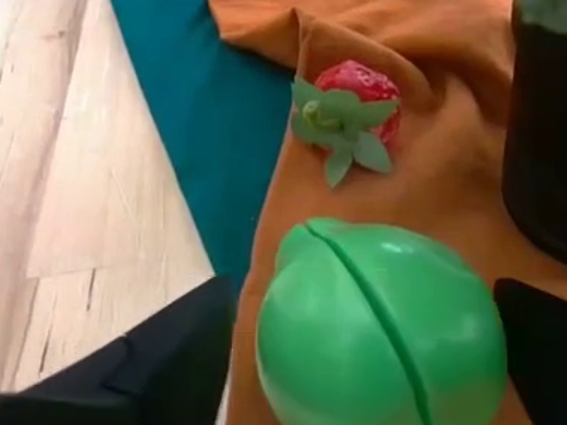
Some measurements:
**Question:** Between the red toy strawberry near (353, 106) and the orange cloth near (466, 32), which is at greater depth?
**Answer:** The orange cloth

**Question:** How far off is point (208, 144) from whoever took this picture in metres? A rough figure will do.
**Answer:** 0.18 m

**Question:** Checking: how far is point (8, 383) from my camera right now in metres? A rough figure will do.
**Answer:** 0.13 m

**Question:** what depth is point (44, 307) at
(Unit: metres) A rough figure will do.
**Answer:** 0.15 m

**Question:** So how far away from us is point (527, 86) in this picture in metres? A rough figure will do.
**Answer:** 0.12 m

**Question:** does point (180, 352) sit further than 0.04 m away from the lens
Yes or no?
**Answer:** Yes

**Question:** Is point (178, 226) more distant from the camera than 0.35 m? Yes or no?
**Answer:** No

